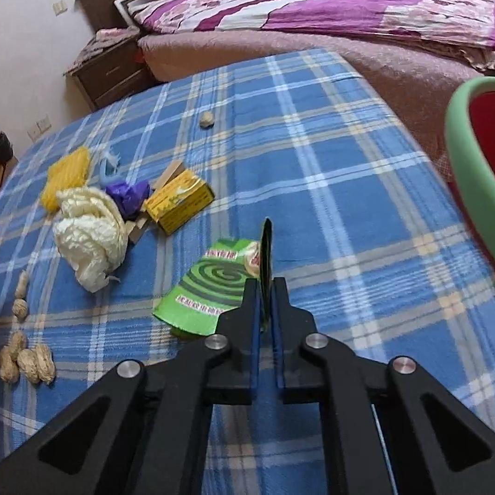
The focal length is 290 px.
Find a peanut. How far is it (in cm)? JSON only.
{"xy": [46, 368], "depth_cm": 12.4}
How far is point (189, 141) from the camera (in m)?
0.254
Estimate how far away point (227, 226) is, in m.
0.179
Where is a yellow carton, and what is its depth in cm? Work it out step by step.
Location: (187, 194)
Edges: (153, 220), (204, 180)
Apparent size = sqrt((204 - 153)**2 + (220 - 180)**2) = 65 px
Real size ~ 4.2 cm
Distance from the camera = focal length * real size / apparent size = 290 * 4.2 / 65 = 18.7 cm
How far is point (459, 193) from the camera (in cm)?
15.3
